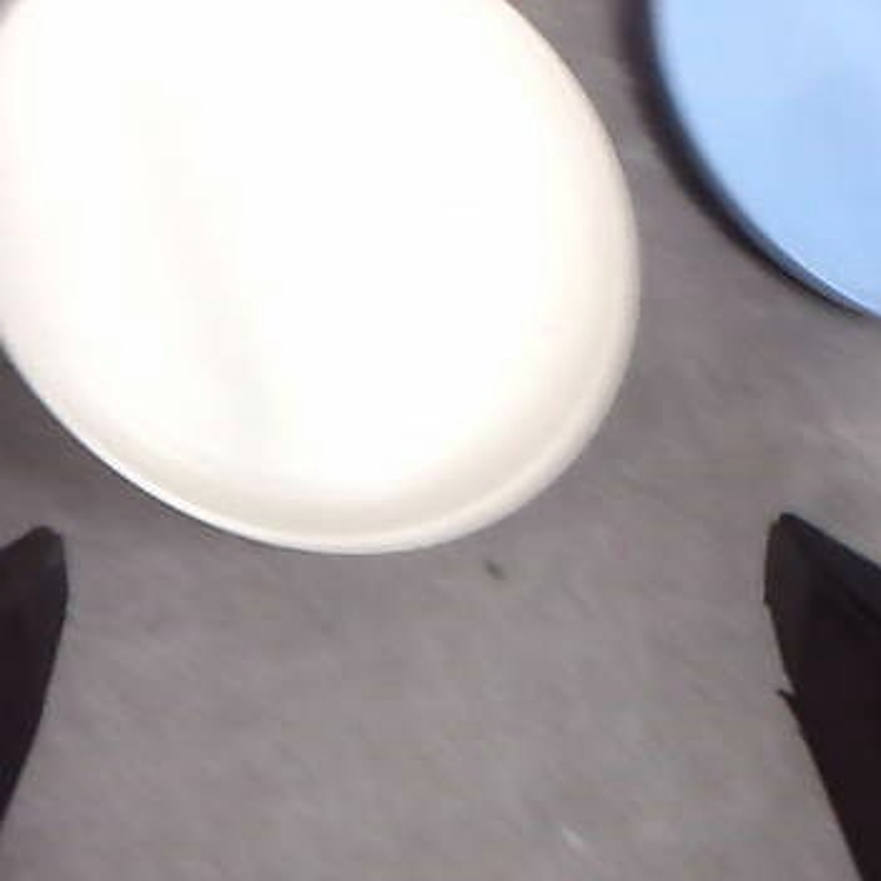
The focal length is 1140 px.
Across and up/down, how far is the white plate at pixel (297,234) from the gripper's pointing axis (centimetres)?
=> 3.9 cm to the left / 3.9 cm down
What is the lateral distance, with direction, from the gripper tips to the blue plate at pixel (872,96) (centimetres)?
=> 18.2 cm to the right
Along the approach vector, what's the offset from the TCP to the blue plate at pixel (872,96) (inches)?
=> about 14.0 in
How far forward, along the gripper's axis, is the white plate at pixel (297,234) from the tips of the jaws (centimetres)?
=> about 23.0 cm
